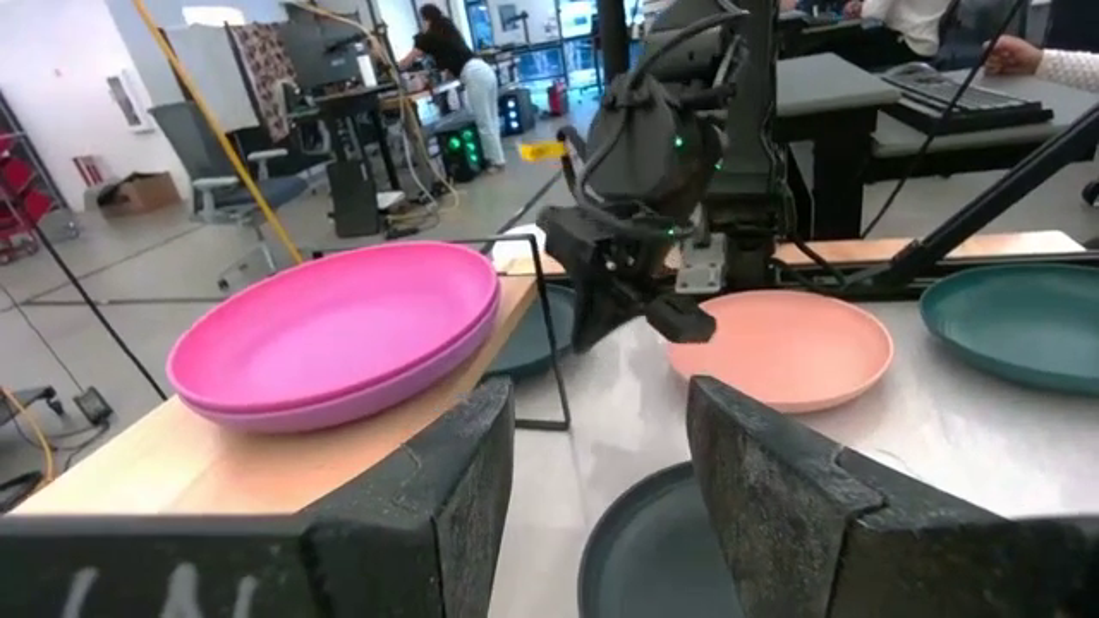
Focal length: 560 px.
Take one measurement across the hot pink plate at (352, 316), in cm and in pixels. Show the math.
Real size ≈ 19.1 cm
Opposite edges: (171, 380), (494, 273)
Apparent size = √((494 - 171)² + (380 - 273)²) = 340 px
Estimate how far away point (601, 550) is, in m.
0.35
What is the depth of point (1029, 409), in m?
0.41
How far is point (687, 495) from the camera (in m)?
0.38
